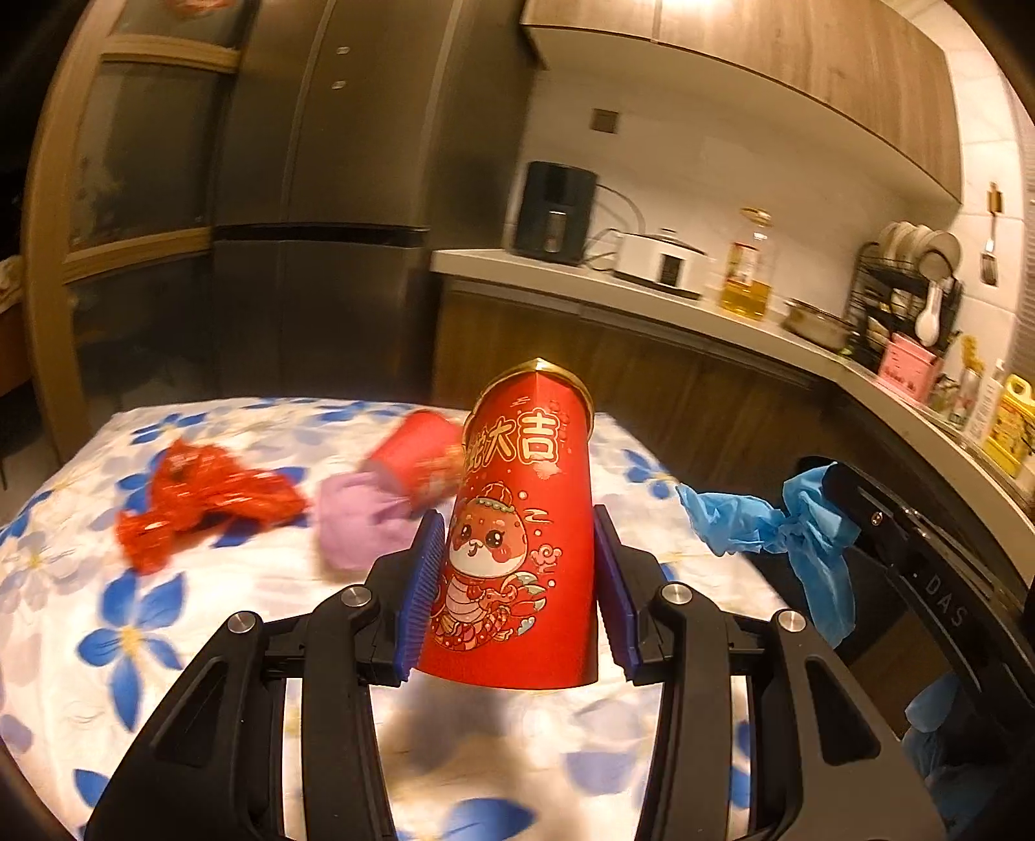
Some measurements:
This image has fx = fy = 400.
Which horizontal direction in the frame leads the blue-flowered cloth at (469, 742) to the red plastic bag at (195, 483)? left
which direction in depth does the red plastic bag at (195, 483) travel to get to the fridge at (375, 123): farther from the camera or closer to it? farther
Image-space vertical direction of the red plastic bag at (195, 483) relative to the blue-flowered cloth at (469, 742): up or down? up
Horizontal position check: is the red plastic bag at (195, 483) right or left of the red paper cup at (512, 611) in the image? left
is the red paper cup at (512, 611) less than 0.02 m across No
Toward the fridge at (375, 123) in the image: is the blue-flowered cloth at (469, 742) moved up or down? up
Assuming the blue-flowered cloth at (469, 742) stays put, should the red paper cup at (512, 611) be carried down or up in the picture to reach it? down
Compared with the blue-flowered cloth at (469, 742), is the fridge at (375, 123) farther from the camera or closer to it? farther
